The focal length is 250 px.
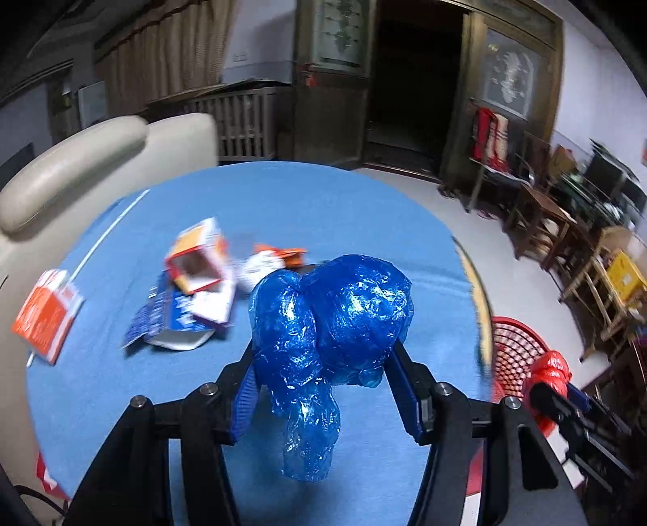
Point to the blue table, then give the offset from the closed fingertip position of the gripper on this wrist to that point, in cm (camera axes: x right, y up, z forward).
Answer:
(283, 202), offset (-7.9, 18.9, 36.0)

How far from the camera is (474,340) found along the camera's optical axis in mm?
265

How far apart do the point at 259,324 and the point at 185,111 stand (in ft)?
8.251

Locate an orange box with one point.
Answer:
[47,315]

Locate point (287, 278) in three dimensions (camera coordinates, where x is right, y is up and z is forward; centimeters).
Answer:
(-1.6, 0.0, 11.2)

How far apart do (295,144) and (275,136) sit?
1.081ft

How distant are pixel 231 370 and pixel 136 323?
23.9 cm

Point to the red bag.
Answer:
[550,372]

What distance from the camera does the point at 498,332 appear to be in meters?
0.379

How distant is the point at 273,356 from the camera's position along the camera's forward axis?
3.81 inches

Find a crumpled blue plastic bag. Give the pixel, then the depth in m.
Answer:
[331,319], 0.097 m

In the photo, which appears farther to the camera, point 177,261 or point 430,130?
point 430,130

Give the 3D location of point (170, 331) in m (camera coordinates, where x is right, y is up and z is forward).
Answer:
(-0.156, -0.056, 0.220)

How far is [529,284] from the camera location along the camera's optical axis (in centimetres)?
125.1

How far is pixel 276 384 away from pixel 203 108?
240.5 cm

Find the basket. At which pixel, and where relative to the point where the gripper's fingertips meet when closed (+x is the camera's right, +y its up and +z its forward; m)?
[513,343], offset (0.369, -0.093, 0.233)

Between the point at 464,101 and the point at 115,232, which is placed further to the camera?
the point at 464,101

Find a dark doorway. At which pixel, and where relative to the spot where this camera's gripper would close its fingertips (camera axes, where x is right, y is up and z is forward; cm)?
(412, 81), offset (123.9, 273.0, 233.1)

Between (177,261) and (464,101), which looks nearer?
(177,261)

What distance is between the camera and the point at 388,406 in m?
0.214

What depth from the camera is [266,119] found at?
168.9 cm

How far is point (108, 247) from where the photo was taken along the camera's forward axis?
0.370m

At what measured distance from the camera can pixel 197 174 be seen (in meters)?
0.624
